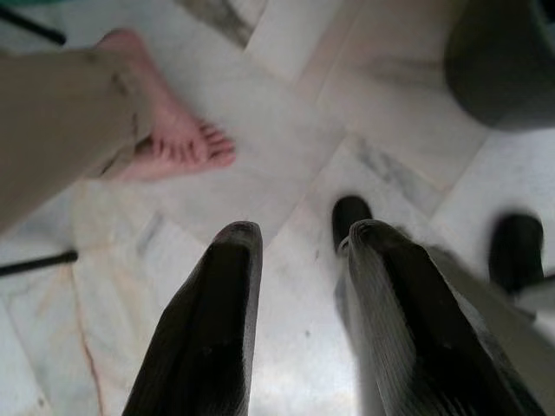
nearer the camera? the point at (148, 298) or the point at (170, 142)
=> point at (170, 142)
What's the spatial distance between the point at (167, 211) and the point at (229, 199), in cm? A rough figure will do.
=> 13
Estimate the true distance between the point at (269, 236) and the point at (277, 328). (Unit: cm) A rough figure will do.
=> 17
